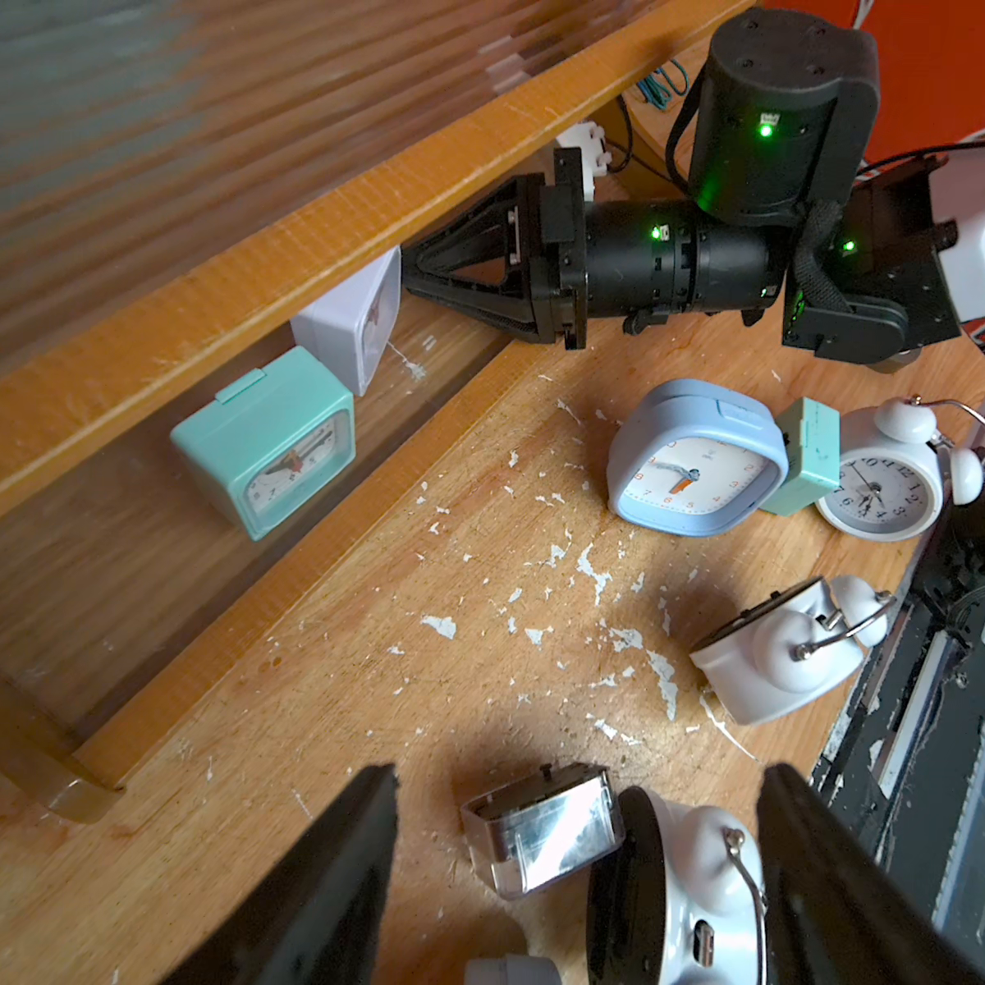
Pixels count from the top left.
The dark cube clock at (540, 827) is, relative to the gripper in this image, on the left.
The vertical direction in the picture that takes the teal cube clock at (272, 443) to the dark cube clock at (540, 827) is down.
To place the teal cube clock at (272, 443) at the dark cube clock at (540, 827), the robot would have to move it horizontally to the right in the image.
